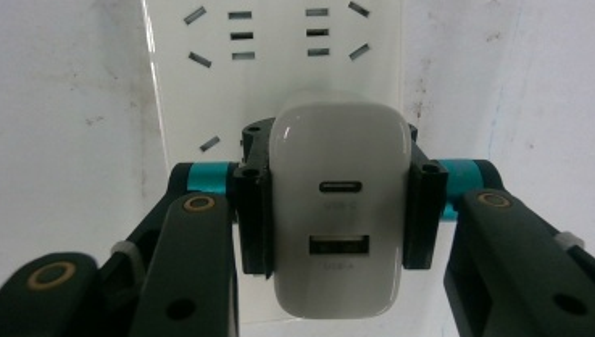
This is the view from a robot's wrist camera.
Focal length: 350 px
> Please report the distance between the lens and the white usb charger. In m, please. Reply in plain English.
0.079 m.
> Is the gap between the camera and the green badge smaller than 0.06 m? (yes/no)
I can't answer that: there isn't a green badge in the photo.
